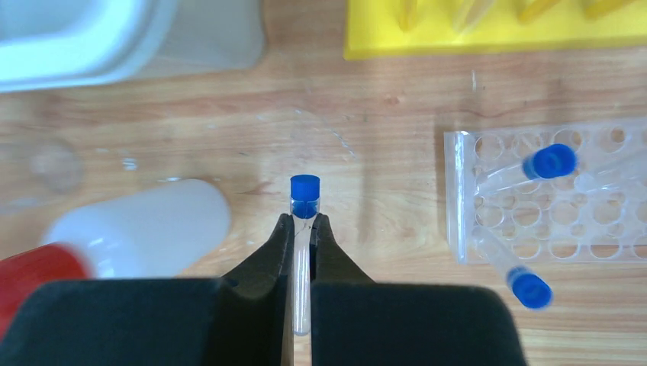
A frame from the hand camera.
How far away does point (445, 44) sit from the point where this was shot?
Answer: 191 mm.
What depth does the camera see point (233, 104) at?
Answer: 238 mm.
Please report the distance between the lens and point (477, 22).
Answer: 184 mm.
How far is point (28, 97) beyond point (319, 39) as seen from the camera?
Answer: 60 mm.
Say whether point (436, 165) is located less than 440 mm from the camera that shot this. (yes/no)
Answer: Yes.
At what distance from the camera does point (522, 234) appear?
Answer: 209 mm.
